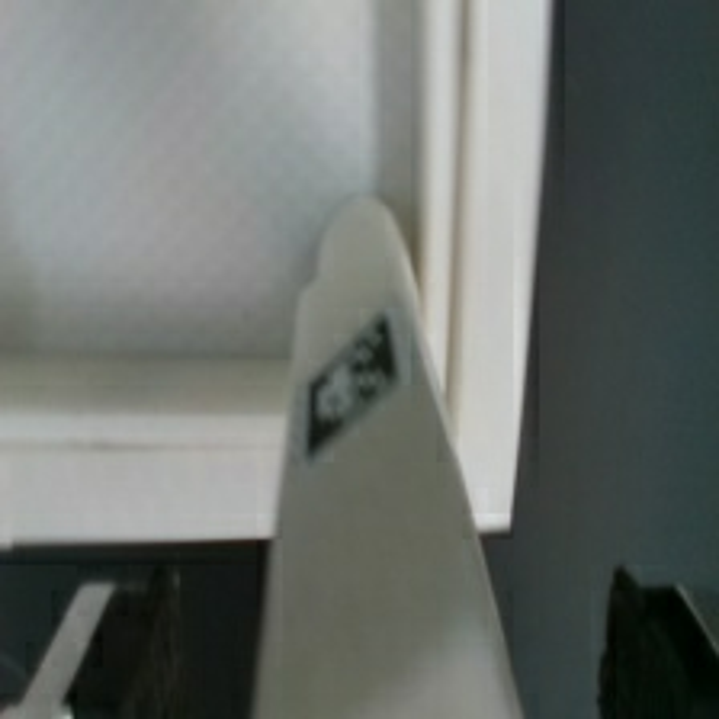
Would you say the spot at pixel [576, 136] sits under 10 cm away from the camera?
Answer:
No
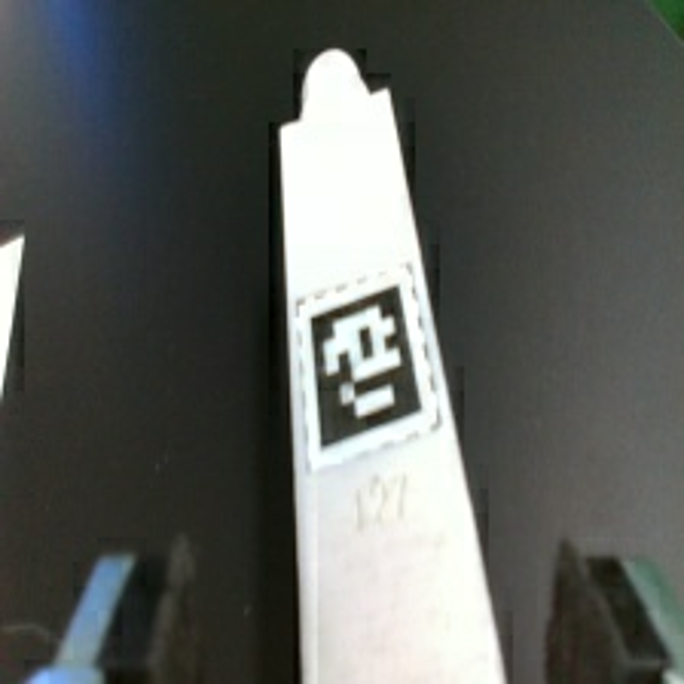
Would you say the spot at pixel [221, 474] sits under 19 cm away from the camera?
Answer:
Yes
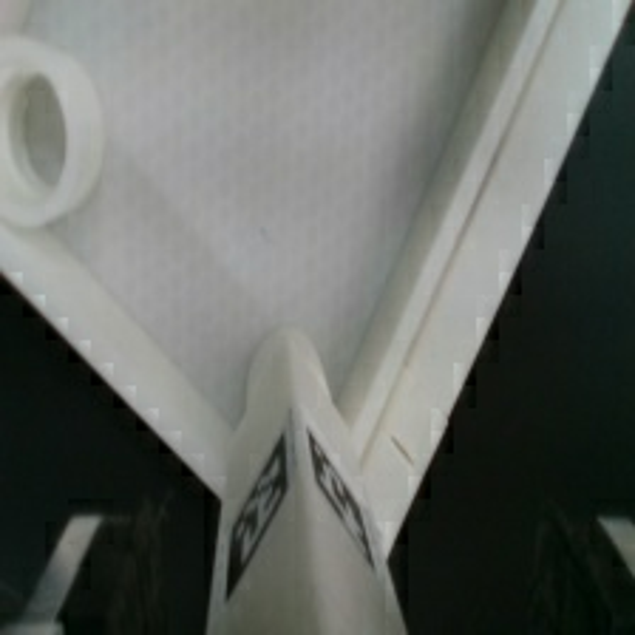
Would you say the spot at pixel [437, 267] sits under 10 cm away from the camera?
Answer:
No
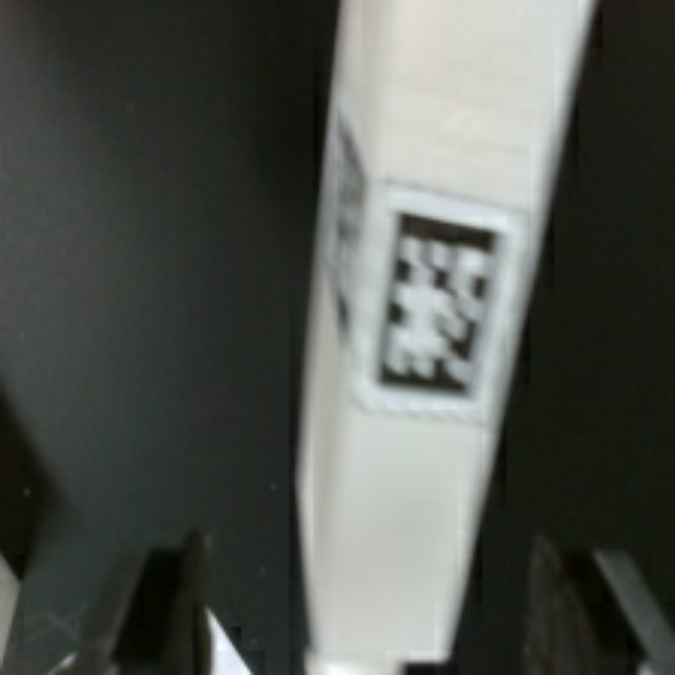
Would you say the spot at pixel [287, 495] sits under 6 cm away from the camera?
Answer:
No
